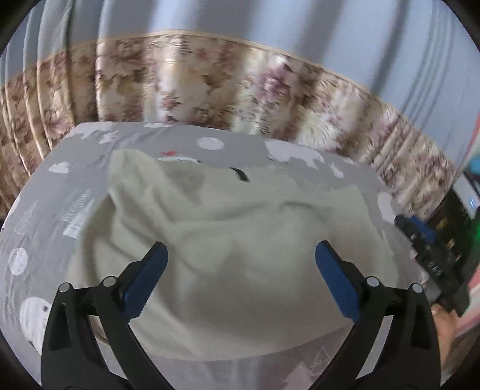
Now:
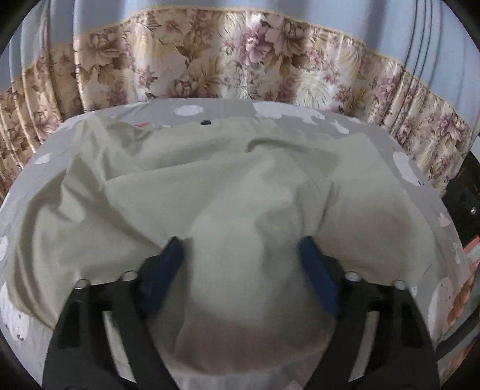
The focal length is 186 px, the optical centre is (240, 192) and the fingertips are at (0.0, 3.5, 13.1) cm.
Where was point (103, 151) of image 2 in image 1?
[153, 190]
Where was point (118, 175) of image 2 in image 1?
[178, 221]
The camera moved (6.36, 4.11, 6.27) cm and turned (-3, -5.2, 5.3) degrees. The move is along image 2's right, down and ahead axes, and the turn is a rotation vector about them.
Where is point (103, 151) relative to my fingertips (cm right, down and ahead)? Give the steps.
Match in image 1: (153, 190)
Lens distortion: too large to triangulate
Estimated depth ≈ 15.6 cm
Right of the camera ≈ -14.8 cm
Down from the camera ≈ -4.4 cm
Offset = (right, down, depth) - fingertips = (-14.8, -4.4, 15.6) - (0.0, 3.5, 13.1) = (-14.8, -7.9, 2.5) cm
If I closed now, would that point be between the fingertips? no
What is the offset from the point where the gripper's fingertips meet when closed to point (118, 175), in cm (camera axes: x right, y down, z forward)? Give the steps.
Match in image 1: (178, 221)
Lens distortion: too large to triangulate
Estimated depth ≈ 14.2 cm
Right of the camera ≈ -11.1 cm
Down from the camera ≈ -1.6 cm
Offset = (right, down, depth) - fingertips = (-11.1, -1.6, 14.2) - (0.0, 3.5, 13.1) = (-11.1, -5.1, 1.1) cm
If I closed now, would that point be between the fingertips? no
